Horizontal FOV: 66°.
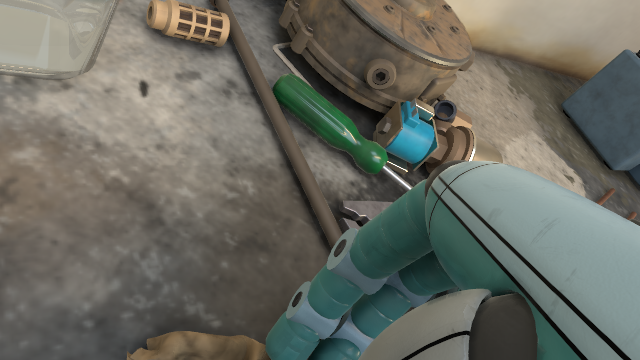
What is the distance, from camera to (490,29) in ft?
2.124

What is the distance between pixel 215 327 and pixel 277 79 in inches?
8.42

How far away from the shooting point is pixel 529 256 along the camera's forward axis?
88 millimetres

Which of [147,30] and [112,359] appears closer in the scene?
[112,359]

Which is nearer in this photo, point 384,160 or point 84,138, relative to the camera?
point 84,138

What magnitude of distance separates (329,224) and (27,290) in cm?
16.2

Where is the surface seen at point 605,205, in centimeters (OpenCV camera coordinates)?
(33.4, 3.0, 57.7)

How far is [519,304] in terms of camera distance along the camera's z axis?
0.085 metres

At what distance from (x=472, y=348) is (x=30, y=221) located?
207 mm

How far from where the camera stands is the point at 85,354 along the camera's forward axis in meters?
0.199

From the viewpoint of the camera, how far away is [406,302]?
0.198 metres

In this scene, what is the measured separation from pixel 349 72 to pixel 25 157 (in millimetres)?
231

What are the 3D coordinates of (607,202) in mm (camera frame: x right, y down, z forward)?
(342, 27, 586)

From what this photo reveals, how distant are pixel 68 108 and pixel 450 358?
254mm

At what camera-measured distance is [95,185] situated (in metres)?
0.248

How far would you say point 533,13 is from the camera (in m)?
0.654

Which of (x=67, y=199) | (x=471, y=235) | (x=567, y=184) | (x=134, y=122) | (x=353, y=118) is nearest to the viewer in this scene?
(x=471, y=235)

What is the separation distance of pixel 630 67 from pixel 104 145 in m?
0.642

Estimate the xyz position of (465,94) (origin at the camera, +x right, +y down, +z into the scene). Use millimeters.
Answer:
(166, -98, 562)

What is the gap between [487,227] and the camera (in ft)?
0.336

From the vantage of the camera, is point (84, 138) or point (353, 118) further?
point (353, 118)

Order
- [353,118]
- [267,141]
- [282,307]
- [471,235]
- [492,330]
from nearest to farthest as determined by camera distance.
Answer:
[492,330] < [471,235] < [282,307] < [267,141] < [353,118]

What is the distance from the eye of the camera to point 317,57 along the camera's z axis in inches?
15.18
